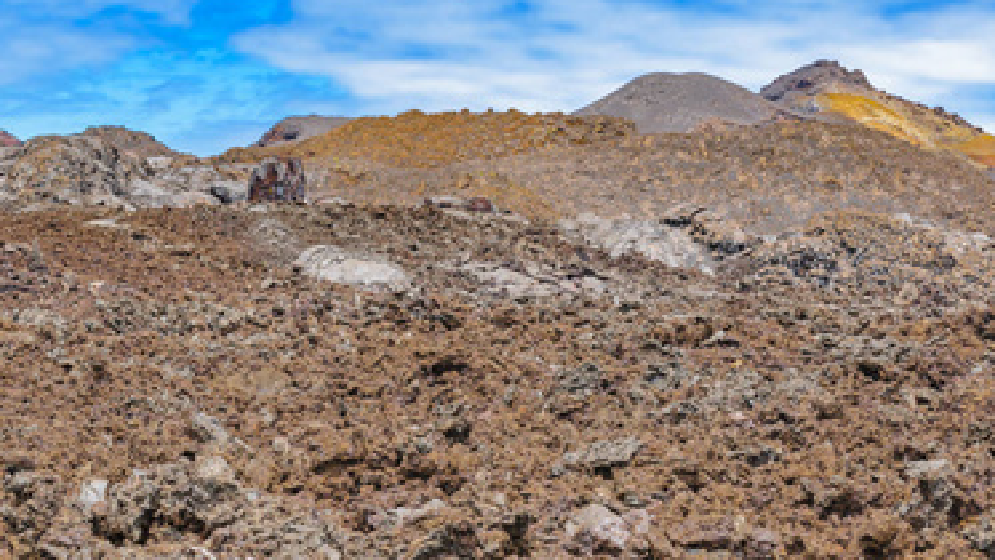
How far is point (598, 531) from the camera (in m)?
5.281
